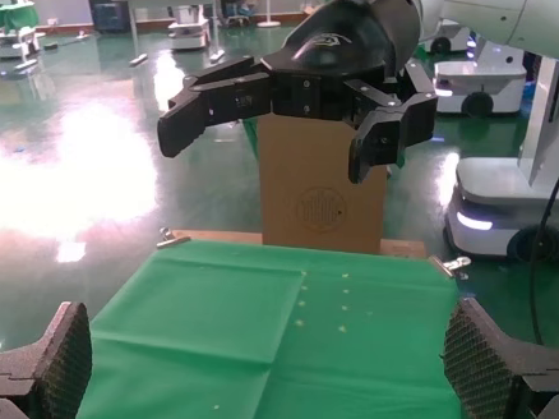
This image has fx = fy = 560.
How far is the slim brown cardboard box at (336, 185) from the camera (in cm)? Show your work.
Physical size ≈ 37.5 cm
Edge pixels: (261, 179), (385, 189)
Apparent size = √((385 - 261)² + (189 - 179)²) = 124 px
Depth = focal length · physical size / apparent size = 560 · 37.5 / 124 = 169.4 cm
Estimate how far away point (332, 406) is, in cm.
76.7
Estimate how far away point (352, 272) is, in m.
1.048
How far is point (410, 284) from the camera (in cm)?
100.8
